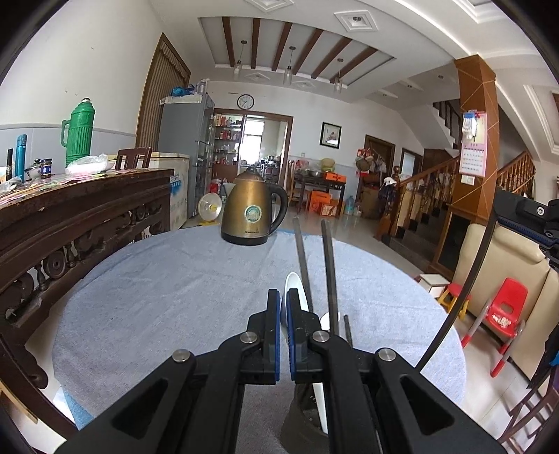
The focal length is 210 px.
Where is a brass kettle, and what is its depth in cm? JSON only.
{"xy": [247, 224], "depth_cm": 62.4}
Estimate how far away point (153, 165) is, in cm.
139.8
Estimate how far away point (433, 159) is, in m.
4.370
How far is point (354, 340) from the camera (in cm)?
30.9
